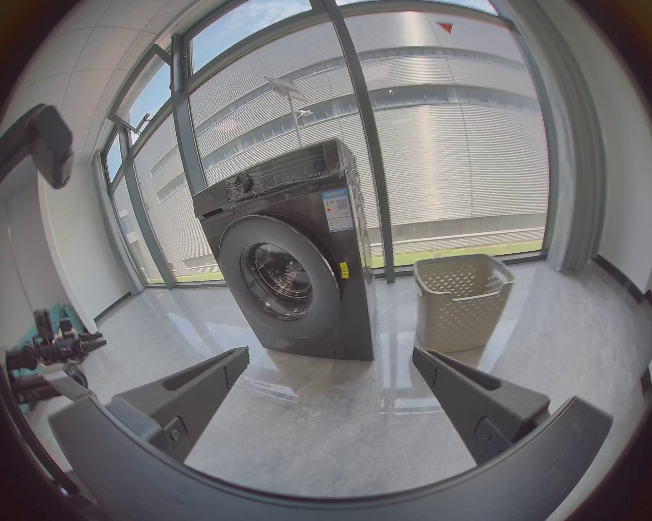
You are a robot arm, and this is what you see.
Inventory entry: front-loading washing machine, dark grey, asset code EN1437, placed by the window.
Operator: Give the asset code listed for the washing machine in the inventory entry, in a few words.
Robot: Asset code EN1437
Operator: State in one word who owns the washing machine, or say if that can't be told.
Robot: Unknown
Operator: Please tell me whether the cream perforated laundry basket at pixel (461,305) or the spot at pixel (468,132) is farther from the camera.
Robot: the spot at pixel (468,132)
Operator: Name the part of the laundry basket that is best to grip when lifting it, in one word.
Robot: Rim
Operator: For this image, determine the depth of the spot at pixel (464,212).
Robot: 98.9 cm
Operator: Which of the spot at pixel (269,250) or the spot at pixel (168,277) is the shorter distance from the camera?
Robot: the spot at pixel (269,250)
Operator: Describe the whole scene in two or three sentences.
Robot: A dark front-loading washing machine stands on a shiny grey floor in front of tall windows, with a light perforated basket to its right. Outside the windows is a large building with a ribbed grey facade and a strip of grass. Two dark gripper jaws reach in from the bottom of the view.
